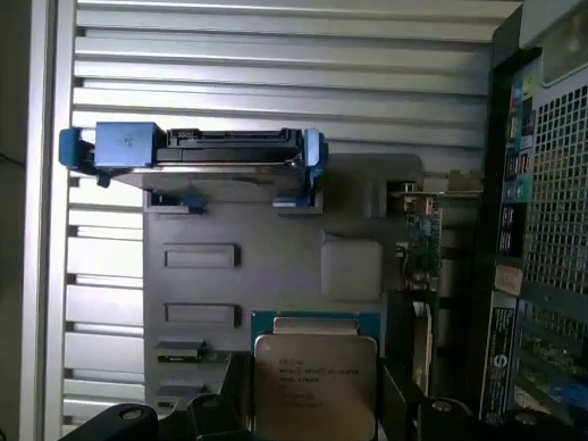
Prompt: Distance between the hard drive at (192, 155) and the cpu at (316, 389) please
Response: Estimated: 11.6 cm.

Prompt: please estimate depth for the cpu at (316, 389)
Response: It's about 13.6 cm away.

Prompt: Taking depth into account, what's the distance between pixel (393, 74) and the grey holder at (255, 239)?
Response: Best guess: 16.7 cm.

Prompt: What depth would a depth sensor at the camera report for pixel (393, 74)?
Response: 35.6 cm or so.

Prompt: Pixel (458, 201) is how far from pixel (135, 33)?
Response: 28.9 cm

